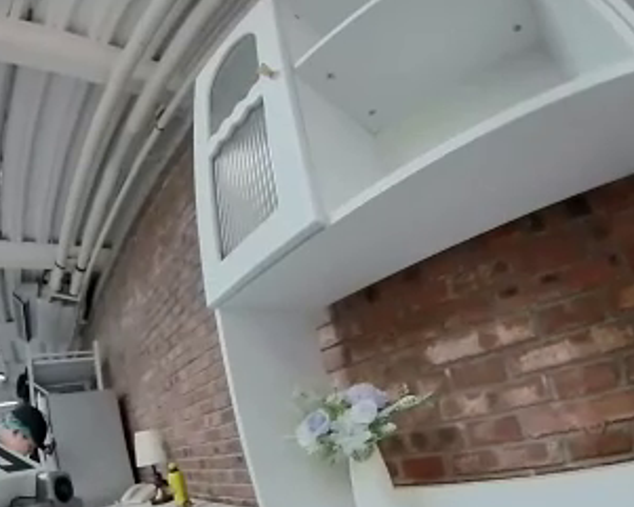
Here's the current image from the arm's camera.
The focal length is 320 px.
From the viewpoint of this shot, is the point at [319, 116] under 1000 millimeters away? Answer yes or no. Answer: yes
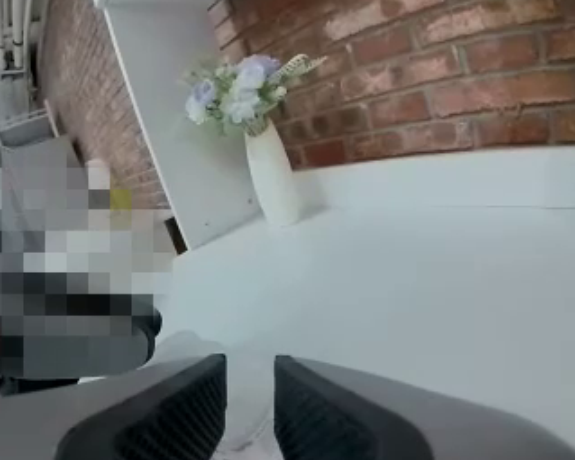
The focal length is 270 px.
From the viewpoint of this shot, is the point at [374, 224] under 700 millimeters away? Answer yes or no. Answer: yes
